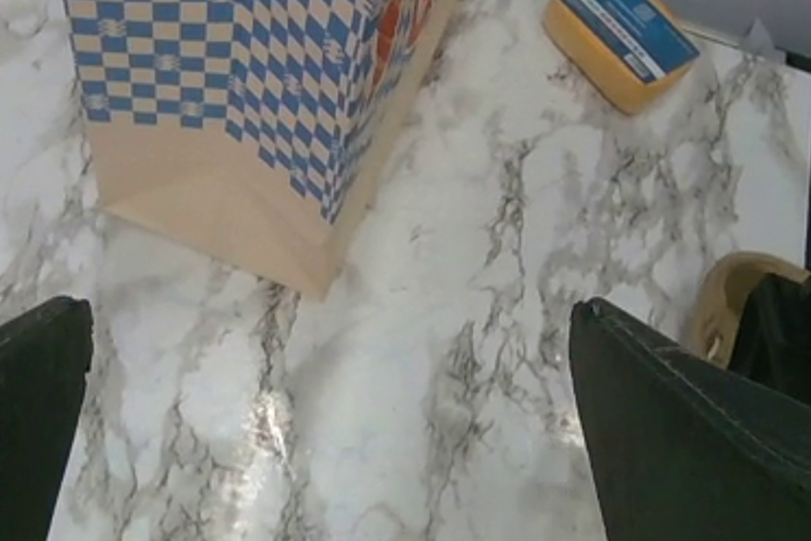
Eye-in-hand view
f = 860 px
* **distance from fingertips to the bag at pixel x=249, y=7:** 25.1 centimeters.
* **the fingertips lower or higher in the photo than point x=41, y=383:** Higher.
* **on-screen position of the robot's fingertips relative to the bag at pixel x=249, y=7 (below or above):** Below.
